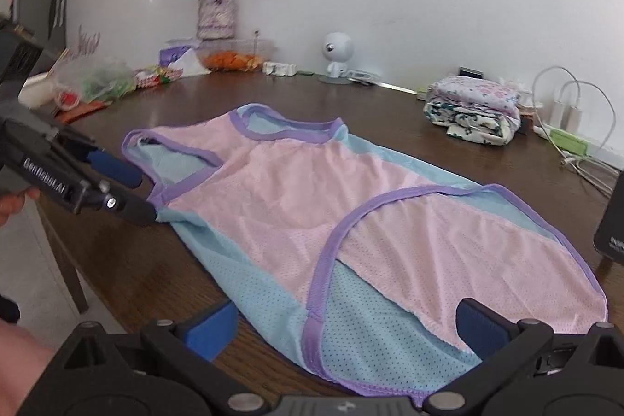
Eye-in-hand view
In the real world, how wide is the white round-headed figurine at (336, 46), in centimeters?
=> 6.8
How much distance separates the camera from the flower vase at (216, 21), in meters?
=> 0.911
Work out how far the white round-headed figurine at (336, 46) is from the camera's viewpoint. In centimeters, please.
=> 75.3
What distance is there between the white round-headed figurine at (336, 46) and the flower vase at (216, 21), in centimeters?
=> 47.6
